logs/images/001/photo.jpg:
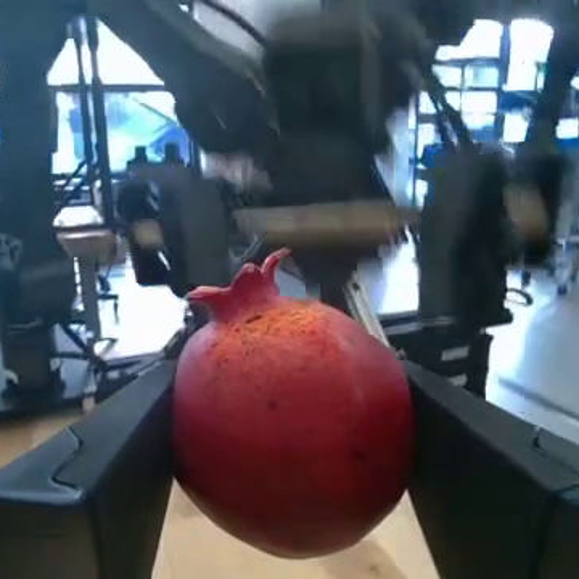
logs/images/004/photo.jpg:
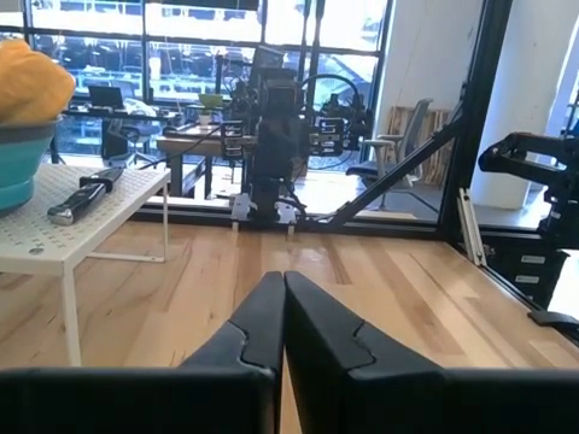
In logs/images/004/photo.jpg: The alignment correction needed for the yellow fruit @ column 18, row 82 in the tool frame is 199 mm to the left and 54 mm up.
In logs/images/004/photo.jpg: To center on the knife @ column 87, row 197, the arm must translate left.
